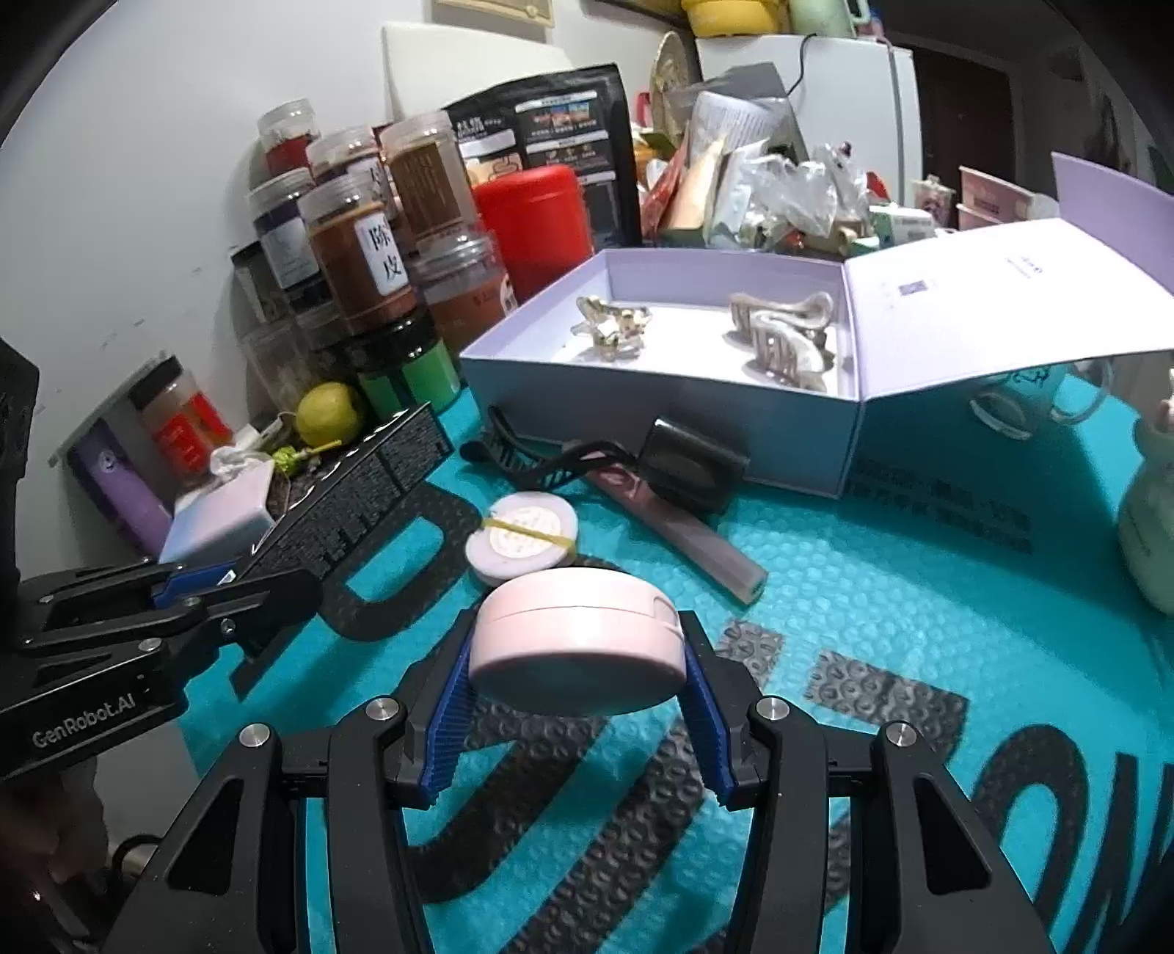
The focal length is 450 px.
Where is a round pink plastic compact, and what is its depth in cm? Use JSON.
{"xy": [572, 641], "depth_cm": 8.0}
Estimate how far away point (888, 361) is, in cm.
16.3
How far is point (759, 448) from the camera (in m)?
0.20
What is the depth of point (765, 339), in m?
0.27
